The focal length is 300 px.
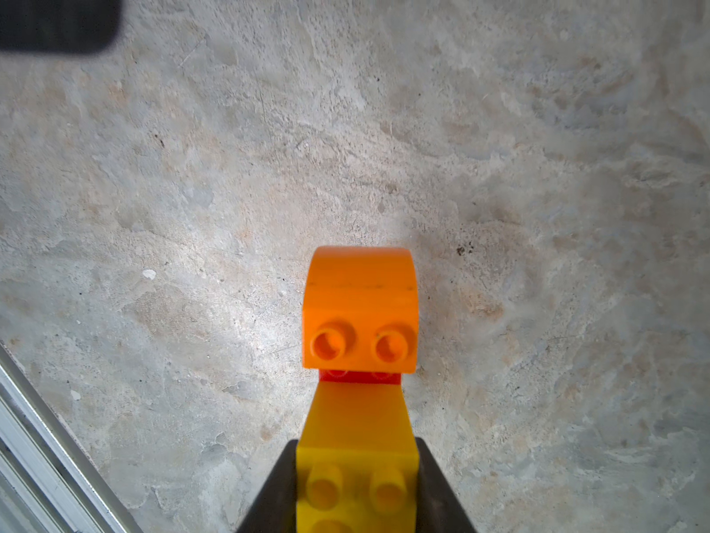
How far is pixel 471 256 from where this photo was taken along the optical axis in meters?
0.206

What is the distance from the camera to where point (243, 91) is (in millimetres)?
200

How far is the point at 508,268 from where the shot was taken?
206mm

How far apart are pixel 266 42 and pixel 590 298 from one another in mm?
267

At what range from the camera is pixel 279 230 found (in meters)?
0.208

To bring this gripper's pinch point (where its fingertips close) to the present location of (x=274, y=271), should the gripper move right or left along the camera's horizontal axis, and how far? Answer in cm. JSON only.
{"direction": "left", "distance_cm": 5.6}

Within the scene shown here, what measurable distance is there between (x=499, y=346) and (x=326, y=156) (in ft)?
0.565

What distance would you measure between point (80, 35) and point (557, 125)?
0.314 metres

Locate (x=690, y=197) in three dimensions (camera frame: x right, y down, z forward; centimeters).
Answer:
(21.7, -4.1, 20.0)

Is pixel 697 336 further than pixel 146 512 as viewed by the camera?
No

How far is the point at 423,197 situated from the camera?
20.3 centimetres

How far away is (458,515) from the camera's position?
0.204 ft

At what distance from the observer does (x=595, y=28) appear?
0.193 meters

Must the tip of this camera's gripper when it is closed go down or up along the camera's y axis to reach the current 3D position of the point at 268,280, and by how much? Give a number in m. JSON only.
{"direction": "up", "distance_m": 0.046}

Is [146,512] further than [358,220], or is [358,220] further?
[146,512]

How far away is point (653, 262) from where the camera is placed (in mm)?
204

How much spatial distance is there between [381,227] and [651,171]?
0.577ft

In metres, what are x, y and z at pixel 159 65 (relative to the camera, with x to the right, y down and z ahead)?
(-0.128, -0.122, 0.200)

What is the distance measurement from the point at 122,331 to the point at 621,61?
0.375 m

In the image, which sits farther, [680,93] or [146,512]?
[146,512]

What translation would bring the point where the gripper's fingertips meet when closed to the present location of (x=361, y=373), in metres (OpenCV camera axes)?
(0.004, -0.017, 0.019)

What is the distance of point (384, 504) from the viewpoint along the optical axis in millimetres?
72

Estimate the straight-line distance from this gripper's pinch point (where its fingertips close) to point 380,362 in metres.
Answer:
0.028

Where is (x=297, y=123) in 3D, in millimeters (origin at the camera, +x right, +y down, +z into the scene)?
(-38, -87, 201)

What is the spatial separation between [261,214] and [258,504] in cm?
17.0
